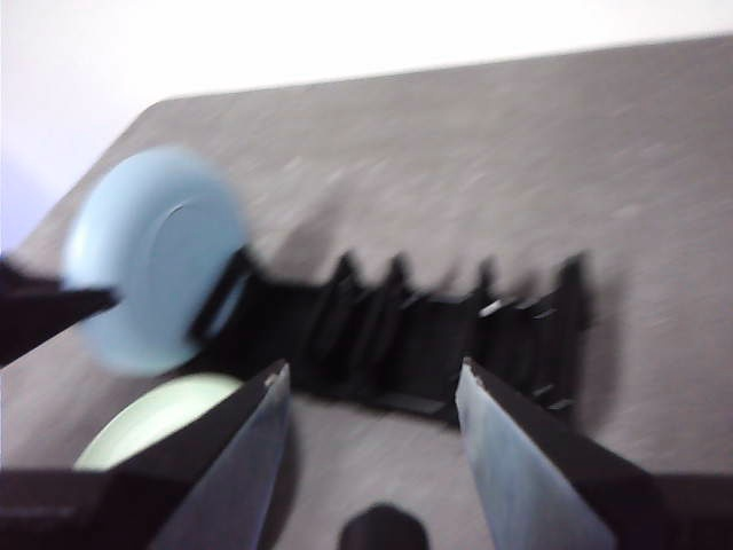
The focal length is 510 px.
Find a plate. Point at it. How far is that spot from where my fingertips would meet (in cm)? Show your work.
Where the fingertips would meet: pixel (375, 372), depth: about 13.4 cm
Plate: pixel (156, 234), depth: about 37.2 cm
Ahead = object depth - fingertip depth = 37.2 - 13.4 = 23.8 cm
Right of the fingertips: about -15.7 cm
Down from the fingertips: about -5.4 cm
Straight-line distance = sqrt(ahead^2 + right^2 + down^2) = sqrt(23.8^2 + (-15.7)^2 + (-5.4)^2) = 29.0 cm
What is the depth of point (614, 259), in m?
0.436
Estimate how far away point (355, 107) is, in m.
0.735
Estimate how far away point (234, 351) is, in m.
0.489
